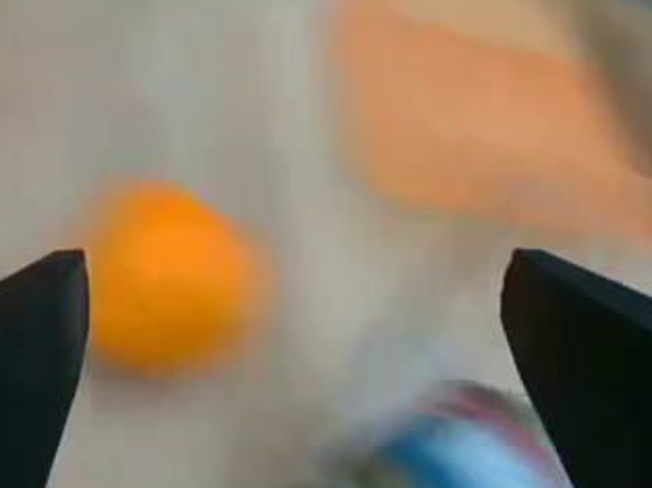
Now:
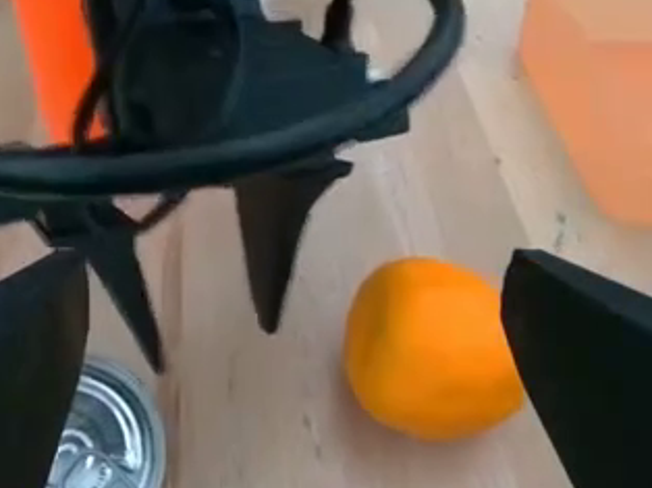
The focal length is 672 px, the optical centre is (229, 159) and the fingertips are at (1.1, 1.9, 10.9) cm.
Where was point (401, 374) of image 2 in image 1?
[129, 295]
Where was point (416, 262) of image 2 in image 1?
[162, 188]
